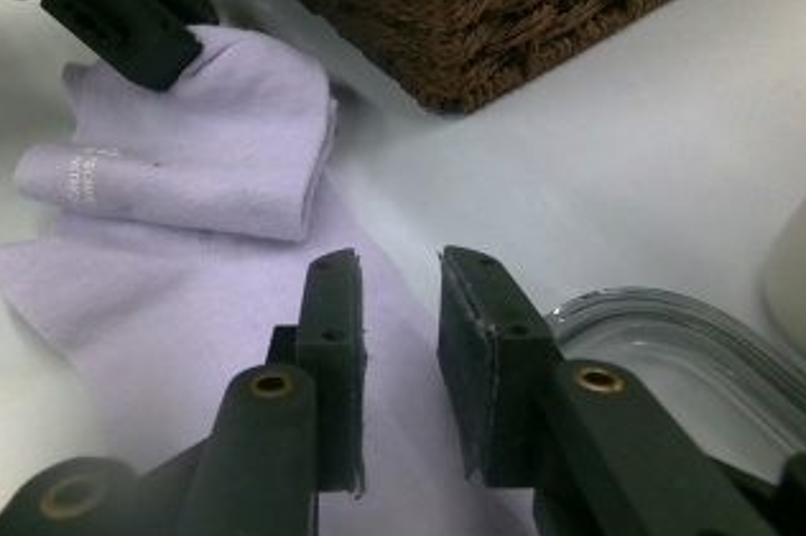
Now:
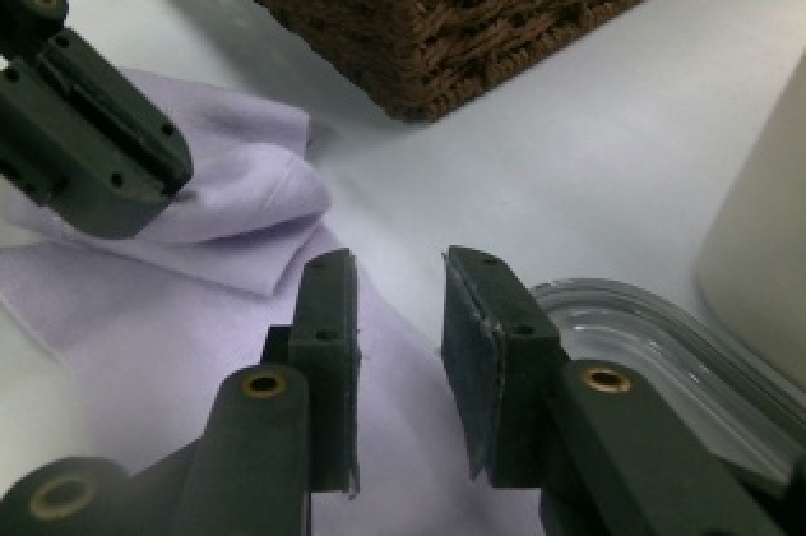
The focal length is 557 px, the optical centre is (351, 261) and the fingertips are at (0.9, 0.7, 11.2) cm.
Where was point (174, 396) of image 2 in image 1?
[184, 395]
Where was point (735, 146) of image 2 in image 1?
[800, 146]
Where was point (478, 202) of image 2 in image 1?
[517, 202]
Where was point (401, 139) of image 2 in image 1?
[435, 131]
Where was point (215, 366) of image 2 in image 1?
[231, 364]
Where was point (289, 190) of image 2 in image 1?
[317, 184]
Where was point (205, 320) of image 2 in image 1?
[222, 315]
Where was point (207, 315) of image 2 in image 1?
[225, 310]
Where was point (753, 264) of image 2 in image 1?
out of view
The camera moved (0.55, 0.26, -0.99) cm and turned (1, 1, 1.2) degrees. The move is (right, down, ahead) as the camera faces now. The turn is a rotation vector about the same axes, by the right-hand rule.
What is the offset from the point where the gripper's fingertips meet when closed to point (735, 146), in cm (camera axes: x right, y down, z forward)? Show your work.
In image 1: (800, 146)
Lens distortion: small
Corrected for the turn = (800, 146) rotated by (-1, -1, -1.2) degrees = (780, 148)
Shift in x = 780 - 735 = 45 px
Pixels from centre = 780 - 351 = 429 px
Depth = (focal length · move right - pixels from centre · move ahead) / shift = (557 · 0.55 - 429 · (-0.99)) / 45 = (306.35 - (-424.71)) / 45 = 731.06 / 45 = 16.2 cm
Right of the camera = (x - centre x) · depth / focal length = (735 - 351) · 16.2 / 557 = 11.2 cm
Down from the camera = (y - centre y) · depth / focal length = (146 - 261) · 16.2 / 557 = -3.3 cm
From the fingertips = (right, down, depth) - fingertips = (11.2, -3.3, 16.2) - (0.9, 0.7, 11.2) = (10.3, -4.0, 5.0) cm
Would closing now pinch that exact spot? no
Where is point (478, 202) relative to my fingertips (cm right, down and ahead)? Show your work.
In image 1: (517, 202)
Lens distortion: small
Corrected for the turn = (517, 202) rotated by (-1, -1, -1.2) degrees = (505, 209)
Shift in x = 505 - 478 = 27 px
Pixels from centre = 505 - 351 = 154 px
Depth = (focal length · move right - pixels from centre · move ahead) / shift = (557 · 0.55 - 154 · (-0.99)) / 27 = (306.35 - (-152.46)) / 27 = 458.81 / 27 = 17.0 cm
Right of the camera = (x - centre x) · depth / focal length = (478 - 351) · 17.0 / 557 = 3.9 cm
Down from the camera = (y - centre y) · depth / focal length = (202 - 261) · 17.0 / 557 = -1.8 cm
From the fingertips = (right, down, depth) - fingertips = (3.9, -1.8, 17.0) - (0.9, 0.7, 11.2) = (3.0, -2.5, 5.8) cm
Would closing now pinch that exact spot? no
